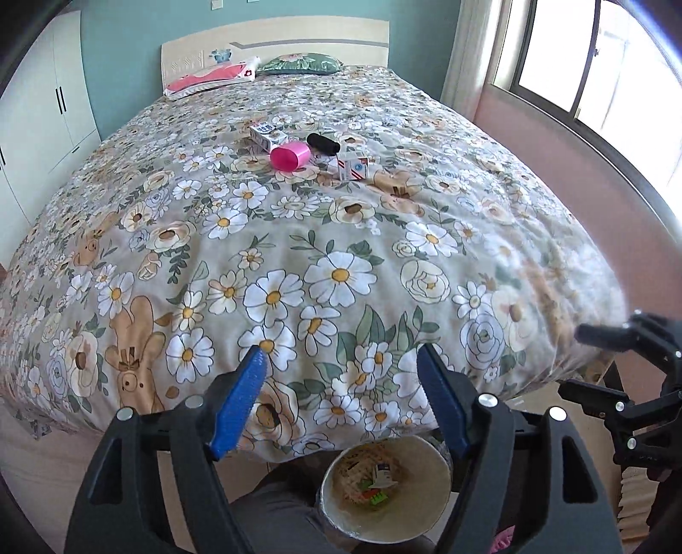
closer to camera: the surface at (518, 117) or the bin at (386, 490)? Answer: the bin at (386, 490)
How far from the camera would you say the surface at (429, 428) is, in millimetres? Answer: 285 mm
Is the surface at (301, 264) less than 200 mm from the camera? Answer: no
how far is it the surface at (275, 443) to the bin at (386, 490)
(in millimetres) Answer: 528 mm
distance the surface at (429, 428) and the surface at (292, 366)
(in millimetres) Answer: 193 mm
